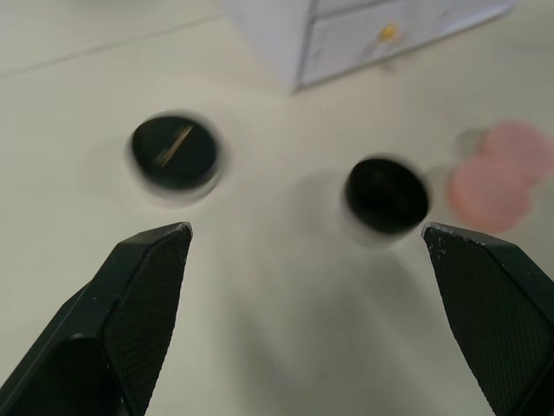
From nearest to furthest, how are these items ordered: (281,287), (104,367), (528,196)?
(104,367)
(281,287)
(528,196)

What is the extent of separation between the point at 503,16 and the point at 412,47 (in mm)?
160

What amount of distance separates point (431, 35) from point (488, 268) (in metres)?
0.311

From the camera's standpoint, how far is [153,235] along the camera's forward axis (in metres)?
0.083

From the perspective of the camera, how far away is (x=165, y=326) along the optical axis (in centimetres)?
7.9

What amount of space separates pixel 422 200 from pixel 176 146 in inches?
6.06

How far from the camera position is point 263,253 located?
0.666 feet

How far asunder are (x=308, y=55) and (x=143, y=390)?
22.9 cm

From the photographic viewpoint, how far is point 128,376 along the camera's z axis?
0.062 m

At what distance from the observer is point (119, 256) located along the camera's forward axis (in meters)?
0.070

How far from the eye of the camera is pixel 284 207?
223 millimetres

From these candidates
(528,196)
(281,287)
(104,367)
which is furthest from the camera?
(528,196)

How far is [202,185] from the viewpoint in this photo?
209mm

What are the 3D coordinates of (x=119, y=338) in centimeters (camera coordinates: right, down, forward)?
(-2.7, 2.3, 5.9)

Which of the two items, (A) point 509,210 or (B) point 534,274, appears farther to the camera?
(A) point 509,210

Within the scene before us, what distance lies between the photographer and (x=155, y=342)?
7.2cm

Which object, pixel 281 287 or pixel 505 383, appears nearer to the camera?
pixel 505 383

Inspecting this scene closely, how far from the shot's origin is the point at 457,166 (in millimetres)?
255

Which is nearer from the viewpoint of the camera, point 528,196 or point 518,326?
point 518,326

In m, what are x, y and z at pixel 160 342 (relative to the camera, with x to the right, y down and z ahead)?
(-0.026, 0.030, 0.076)

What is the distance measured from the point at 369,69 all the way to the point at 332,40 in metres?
0.071

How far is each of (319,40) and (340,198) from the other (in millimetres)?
110

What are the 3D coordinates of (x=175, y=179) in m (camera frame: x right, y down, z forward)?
(-0.059, -0.015, 0.198)
